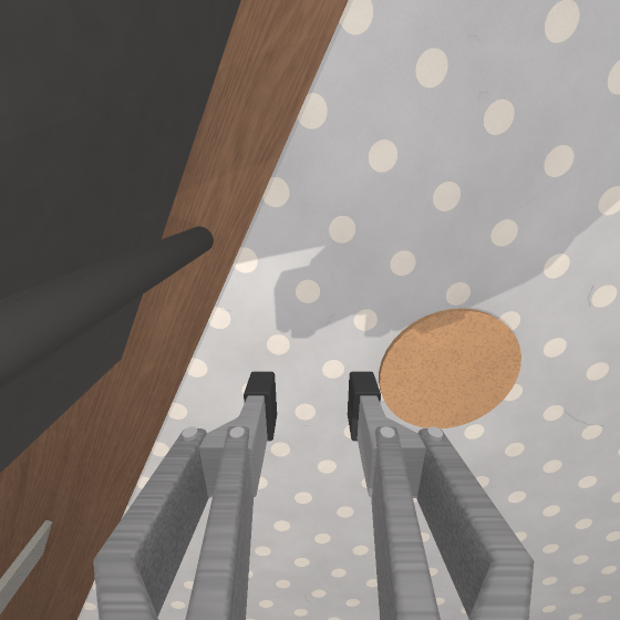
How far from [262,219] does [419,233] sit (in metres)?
0.088

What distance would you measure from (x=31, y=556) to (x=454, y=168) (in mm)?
2467

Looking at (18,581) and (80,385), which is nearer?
(80,385)

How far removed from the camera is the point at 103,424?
1.366 meters

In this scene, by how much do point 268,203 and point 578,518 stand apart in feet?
1.253

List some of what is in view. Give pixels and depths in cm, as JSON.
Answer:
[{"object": "coaster", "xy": [450, 368], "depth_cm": 19.8}]

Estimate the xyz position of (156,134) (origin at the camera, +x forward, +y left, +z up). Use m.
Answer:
(0.712, 0.371, 0.424)

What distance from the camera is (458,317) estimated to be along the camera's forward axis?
0.602 feet

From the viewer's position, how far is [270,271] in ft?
0.571

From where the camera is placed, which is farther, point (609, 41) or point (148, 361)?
point (148, 361)

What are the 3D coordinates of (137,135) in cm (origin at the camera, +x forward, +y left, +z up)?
(64.4, 37.6, 38.1)

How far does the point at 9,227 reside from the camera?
44.6cm

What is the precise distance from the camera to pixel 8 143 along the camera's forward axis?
1.271 feet

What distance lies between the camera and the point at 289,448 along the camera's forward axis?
229 mm

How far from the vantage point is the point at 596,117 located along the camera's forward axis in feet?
0.482

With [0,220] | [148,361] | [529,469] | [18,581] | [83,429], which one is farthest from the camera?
[18,581]

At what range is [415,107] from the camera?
0.472 feet

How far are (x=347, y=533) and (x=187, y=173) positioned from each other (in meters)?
1.051
